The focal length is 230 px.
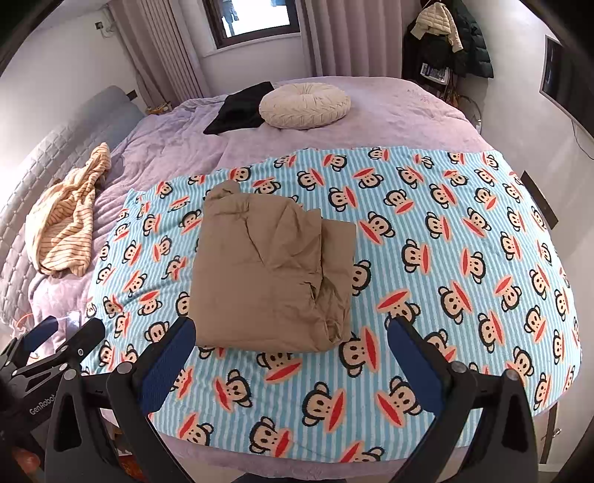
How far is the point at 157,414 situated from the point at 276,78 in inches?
85.02

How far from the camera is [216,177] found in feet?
2.192

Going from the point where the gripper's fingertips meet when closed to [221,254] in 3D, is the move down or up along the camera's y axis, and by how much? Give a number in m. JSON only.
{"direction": "up", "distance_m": 0.035}

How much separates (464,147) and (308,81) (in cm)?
100.4

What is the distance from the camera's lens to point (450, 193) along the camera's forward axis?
493 mm

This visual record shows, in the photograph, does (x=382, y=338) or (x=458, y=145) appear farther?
(x=458, y=145)

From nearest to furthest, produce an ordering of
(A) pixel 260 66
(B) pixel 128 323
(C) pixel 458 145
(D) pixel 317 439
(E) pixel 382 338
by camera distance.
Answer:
(D) pixel 317 439, (E) pixel 382 338, (B) pixel 128 323, (C) pixel 458 145, (A) pixel 260 66

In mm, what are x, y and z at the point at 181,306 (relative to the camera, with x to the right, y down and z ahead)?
(-247, 117, 465)

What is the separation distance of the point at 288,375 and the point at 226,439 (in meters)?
0.165

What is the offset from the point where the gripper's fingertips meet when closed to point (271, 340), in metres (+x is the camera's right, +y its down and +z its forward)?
(-0.030, 0.095, 0.204)

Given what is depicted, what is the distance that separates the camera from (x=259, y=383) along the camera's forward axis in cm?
34.9

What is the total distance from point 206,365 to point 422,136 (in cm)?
94.3

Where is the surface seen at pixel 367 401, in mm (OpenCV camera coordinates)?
(122, 235, 295)

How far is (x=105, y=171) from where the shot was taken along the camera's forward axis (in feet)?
2.527

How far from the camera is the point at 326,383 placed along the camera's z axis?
0.330m

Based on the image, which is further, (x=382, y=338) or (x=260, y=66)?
(x=260, y=66)

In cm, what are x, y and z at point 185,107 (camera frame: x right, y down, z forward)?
(-70.8, -98.0, 118.2)

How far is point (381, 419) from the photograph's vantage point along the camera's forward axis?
0.268 metres

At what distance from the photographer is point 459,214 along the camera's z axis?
1.519 ft

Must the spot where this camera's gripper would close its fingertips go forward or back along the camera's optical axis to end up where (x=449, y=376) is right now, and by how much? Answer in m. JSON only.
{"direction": "back", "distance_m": 0.070}

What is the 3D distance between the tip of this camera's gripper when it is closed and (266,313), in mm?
205

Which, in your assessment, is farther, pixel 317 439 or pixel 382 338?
pixel 382 338

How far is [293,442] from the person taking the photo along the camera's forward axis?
26.7 cm

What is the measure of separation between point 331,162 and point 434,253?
38.0cm

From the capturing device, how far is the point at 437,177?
20.86 inches

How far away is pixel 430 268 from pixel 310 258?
256 mm

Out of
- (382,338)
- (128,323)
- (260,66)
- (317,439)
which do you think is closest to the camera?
(317,439)
